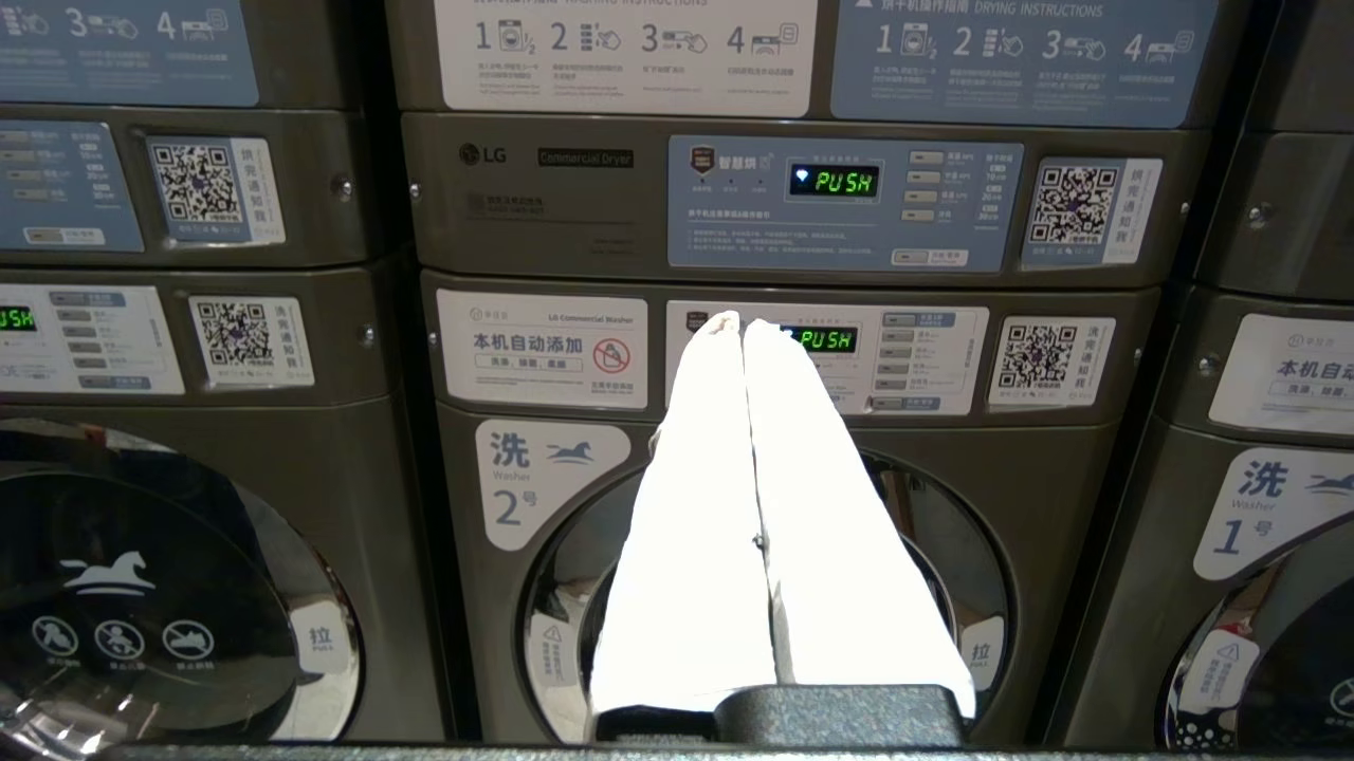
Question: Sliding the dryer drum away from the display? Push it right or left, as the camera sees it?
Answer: Left

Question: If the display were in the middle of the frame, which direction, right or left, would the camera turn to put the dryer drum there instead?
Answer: Left

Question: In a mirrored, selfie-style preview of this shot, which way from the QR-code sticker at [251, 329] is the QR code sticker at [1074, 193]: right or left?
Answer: Left

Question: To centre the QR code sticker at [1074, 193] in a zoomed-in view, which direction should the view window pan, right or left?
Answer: Right

